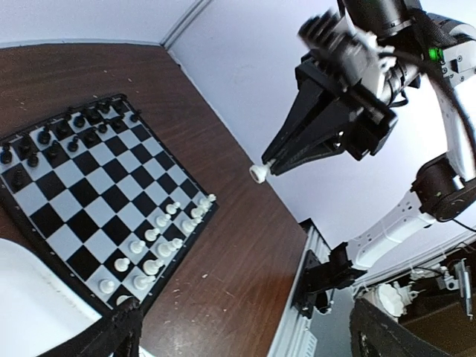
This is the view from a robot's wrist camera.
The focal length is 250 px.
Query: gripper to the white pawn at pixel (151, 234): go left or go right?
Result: Left
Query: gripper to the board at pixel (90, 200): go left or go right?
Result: Left
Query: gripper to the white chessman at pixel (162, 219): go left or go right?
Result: Left
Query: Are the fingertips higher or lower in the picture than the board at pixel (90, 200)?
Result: Lower
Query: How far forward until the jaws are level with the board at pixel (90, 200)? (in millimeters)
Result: Around 175 mm
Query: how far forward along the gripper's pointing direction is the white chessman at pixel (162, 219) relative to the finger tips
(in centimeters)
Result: Around 21.8 cm
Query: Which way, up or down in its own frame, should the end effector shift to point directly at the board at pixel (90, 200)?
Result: Down
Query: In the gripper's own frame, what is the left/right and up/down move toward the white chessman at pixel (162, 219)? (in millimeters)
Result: Left: 117 mm; down: 93 mm
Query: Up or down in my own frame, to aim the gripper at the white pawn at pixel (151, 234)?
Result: Down
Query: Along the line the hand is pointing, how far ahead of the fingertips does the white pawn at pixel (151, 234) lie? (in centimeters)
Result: Around 18.9 cm
